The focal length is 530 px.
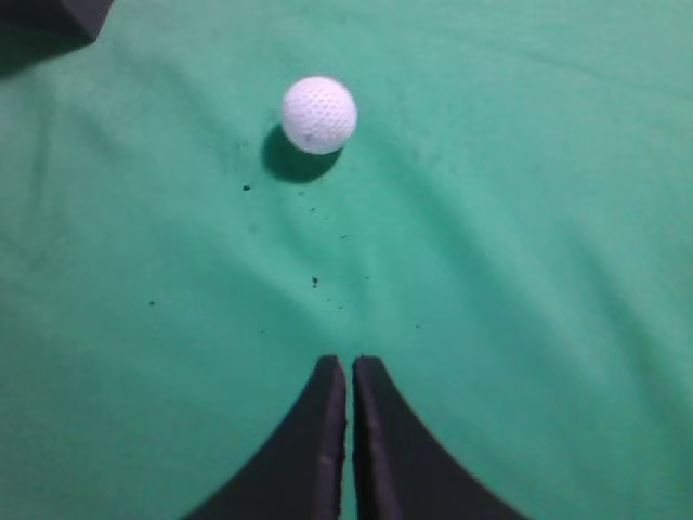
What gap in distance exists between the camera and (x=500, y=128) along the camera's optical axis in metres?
0.298

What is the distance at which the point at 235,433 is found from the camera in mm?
260

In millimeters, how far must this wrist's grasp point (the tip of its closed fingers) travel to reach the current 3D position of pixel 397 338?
153

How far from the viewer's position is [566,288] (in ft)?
0.894

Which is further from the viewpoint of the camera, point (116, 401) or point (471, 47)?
point (471, 47)

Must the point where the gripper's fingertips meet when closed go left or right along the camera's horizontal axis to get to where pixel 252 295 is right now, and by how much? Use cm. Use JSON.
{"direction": "left", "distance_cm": 4.9}

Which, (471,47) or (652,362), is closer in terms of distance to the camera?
(652,362)

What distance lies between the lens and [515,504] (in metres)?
0.249

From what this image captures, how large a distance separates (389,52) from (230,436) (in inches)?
8.95

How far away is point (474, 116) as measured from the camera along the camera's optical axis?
30.0cm

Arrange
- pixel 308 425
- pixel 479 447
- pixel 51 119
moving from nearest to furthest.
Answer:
pixel 308 425, pixel 479 447, pixel 51 119

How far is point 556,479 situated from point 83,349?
0.239 meters

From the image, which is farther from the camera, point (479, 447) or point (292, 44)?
point (292, 44)

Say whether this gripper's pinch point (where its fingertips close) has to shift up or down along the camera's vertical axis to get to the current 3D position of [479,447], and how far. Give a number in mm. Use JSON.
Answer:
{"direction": "down", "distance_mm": 74}

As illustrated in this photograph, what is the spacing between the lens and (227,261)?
0.282m

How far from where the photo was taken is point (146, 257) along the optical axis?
0.284 metres

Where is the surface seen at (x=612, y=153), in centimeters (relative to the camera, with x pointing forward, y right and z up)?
(29.2, 14.3, 4.7)

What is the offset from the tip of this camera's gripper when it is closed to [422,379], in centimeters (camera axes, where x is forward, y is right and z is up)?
(14.3, 3.8, -4.4)

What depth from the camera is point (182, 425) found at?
0.262 meters

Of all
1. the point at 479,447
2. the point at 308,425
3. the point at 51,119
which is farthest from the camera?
the point at 51,119

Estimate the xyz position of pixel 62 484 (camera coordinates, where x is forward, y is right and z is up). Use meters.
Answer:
(0.257, -0.138, -0.118)

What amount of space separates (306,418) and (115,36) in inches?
12.15

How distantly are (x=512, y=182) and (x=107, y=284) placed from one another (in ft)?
0.730

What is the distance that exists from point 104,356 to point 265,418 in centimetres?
8.8

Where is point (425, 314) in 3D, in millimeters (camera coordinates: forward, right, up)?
(273, 39, -38)

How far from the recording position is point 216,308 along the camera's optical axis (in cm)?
27.6

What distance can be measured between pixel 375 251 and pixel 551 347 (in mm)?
100
